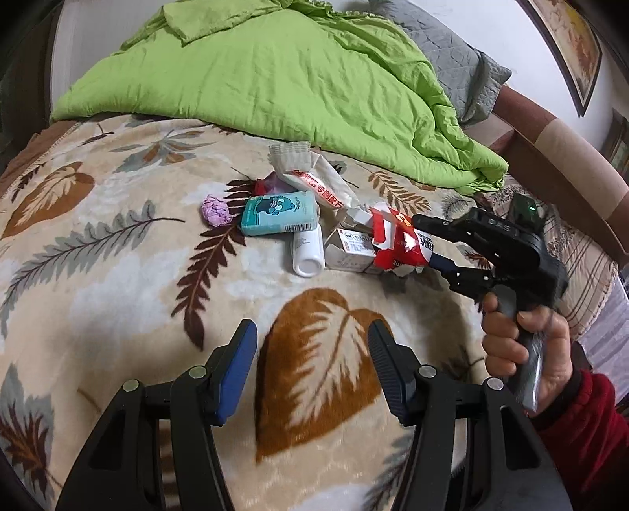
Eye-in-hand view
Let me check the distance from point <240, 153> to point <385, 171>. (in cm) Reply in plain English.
The distance of point <240, 153> from point <385, 171> is about 32.2 cm.
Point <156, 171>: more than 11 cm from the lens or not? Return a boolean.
True
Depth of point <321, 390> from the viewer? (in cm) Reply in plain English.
In this image, the depth of point <321, 390> is roughly 16.2 cm.
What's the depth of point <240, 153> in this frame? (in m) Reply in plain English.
Seen from the camera, point <240, 153> lies at a depth of 0.344 m.
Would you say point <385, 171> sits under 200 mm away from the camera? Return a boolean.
False
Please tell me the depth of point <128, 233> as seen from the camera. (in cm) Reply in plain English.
The depth of point <128, 233> is 18.3 cm.
